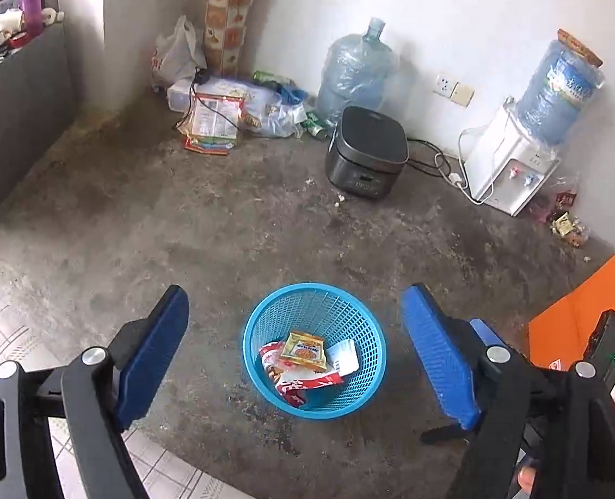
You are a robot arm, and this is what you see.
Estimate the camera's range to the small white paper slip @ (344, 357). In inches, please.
25.6 in
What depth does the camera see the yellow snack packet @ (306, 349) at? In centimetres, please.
68.0 cm
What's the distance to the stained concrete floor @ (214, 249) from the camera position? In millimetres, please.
861 mm
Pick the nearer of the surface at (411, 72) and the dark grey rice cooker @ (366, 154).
the dark grey rice cooker @ (366, 154)
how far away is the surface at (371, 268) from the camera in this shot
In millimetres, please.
960 mm
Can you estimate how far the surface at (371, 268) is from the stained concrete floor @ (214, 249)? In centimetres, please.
44.4 cm
